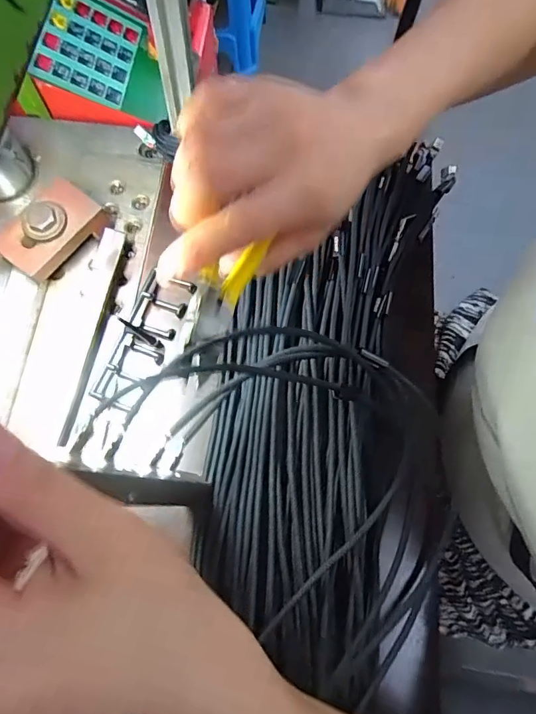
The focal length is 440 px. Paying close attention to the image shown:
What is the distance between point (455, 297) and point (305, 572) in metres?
0.38

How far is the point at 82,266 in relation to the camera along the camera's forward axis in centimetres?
34.0

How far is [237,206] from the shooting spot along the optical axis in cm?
19.8

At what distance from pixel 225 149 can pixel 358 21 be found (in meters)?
1.88

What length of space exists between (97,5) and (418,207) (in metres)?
0.41

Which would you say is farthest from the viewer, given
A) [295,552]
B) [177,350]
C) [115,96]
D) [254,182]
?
[115,96]

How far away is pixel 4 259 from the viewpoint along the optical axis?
12.22 inches

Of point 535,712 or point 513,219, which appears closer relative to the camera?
point 513,219

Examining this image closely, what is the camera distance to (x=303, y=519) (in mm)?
268

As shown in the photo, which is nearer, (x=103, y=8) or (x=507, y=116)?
(x=507, y=116)

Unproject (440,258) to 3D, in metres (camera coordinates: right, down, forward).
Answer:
(0.194, -0.111, 0.501)

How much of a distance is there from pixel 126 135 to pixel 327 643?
414mm

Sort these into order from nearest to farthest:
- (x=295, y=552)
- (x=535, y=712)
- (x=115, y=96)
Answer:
(x=295, y=552)
(x=115, y=96)
(x=535, y=712)

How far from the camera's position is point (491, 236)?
47.3 cm

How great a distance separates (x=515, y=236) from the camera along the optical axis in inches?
18.32

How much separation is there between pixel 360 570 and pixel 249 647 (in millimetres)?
114

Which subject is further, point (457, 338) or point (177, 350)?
point (457, 338)

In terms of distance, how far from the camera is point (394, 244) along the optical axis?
0.34m

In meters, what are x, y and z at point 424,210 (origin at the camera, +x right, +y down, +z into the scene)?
(0.128, -0.121, 0.364)

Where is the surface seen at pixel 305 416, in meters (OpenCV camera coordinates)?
(0.024, 0.039, 0.285)

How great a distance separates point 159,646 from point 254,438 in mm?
157

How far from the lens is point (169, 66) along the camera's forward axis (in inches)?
11.49

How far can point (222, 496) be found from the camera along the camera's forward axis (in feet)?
0.90
